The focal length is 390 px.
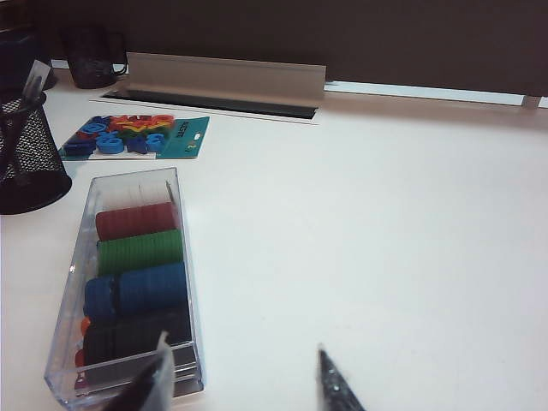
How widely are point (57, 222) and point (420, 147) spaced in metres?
0.42

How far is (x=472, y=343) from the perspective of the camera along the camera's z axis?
25.5cm

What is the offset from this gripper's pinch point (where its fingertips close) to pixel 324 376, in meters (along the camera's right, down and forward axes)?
(0.036, 0.067, 0.141)

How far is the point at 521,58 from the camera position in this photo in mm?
570

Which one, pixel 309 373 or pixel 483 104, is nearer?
pixel 309 373

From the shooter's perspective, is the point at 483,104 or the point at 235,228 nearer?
the point at 235,228

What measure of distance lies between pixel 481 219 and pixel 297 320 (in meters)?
0.21

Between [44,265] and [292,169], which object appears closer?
[44,265]

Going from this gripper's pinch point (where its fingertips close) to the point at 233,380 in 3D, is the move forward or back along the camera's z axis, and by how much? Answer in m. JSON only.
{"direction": "forward", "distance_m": 0.138}

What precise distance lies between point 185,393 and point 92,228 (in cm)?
15.2

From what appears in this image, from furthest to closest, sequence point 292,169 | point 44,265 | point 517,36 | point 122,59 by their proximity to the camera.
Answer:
1. point 122,59
2. point 517,36
3. point 292,169
4. point 44,265

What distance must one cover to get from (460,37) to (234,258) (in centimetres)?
49.1

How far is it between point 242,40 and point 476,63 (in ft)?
1.23

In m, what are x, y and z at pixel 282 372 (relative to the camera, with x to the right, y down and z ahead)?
(0.002, 0.103, 0.239)

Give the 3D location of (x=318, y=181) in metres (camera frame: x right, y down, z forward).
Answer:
(0.044, -0.025, 0.427)

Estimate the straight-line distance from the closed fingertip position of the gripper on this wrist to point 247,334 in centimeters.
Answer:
17.4

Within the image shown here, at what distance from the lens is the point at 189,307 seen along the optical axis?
9.14 inches

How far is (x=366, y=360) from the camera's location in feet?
0.80

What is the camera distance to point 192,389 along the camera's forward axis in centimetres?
22.6

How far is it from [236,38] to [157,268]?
0.53 m

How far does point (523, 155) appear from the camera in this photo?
0.47 m

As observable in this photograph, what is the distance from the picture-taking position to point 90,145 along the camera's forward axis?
486mm

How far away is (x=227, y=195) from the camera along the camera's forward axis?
0.41m

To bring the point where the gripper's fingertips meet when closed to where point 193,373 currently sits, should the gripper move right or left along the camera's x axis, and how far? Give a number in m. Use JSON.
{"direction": "left", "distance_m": 0.039}

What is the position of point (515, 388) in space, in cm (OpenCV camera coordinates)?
(13.9, 10.8, 22.9)

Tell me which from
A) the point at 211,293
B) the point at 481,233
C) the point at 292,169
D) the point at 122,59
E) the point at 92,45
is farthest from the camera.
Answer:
the point at 122,59

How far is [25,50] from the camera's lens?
0.66 meters
